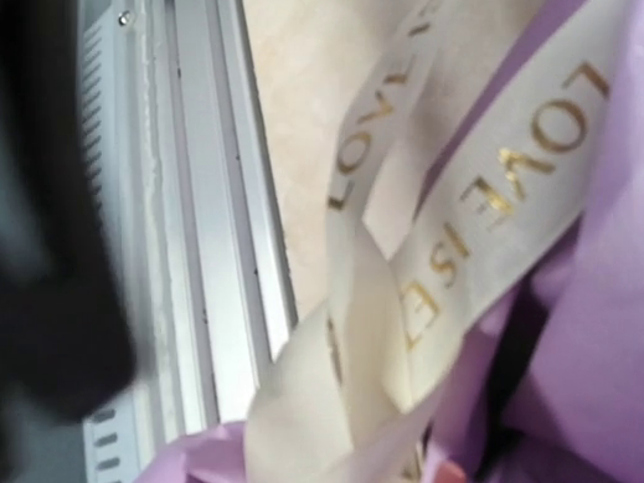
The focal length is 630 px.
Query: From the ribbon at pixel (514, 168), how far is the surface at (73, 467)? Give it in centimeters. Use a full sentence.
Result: Measured point to point, the ribbon at pixel (514, 168) and the surface at (73, 467) are 26.2 cm apart.
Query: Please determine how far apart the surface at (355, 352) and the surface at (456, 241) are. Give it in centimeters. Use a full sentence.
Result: The Euclidean distance from the surface at (355, 352) to the surface at (456, 241) measures 3.0 cm.
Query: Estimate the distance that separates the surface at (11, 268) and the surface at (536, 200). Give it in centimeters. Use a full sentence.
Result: The vector from the surface at (11, 268) to the surface at (536, 200) has a length of 7.6 cm.
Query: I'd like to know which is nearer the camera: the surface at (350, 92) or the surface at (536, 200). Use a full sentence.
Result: Between the surface at (350, 92) and the surface at (536, 200), the one more in the foreground is the surface at (536, 200).
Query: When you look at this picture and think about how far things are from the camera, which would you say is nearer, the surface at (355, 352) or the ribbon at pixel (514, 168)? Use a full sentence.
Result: Measured from the camera, the closer of the surface at (355, 352) and the ribbon at pixel (514, 168) is the ribbon at pixel (514, 168).
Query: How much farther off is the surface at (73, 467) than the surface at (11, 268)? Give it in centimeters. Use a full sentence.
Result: The distance from the camera to the surface at (73, 467) exceeds that to the surface at (11, 268) by 21.4 cm.
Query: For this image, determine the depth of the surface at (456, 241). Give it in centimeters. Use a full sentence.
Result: From where the picture was taken, the surface at (456, 241) is about 10.6 cm away.
